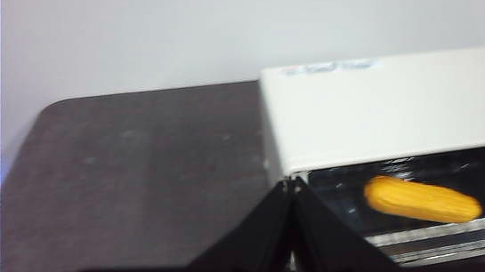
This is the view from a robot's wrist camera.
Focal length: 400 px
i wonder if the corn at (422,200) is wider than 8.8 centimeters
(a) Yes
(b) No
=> b
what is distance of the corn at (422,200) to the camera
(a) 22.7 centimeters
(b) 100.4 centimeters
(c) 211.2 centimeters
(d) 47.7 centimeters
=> d
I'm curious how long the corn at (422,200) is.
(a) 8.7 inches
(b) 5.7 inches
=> b
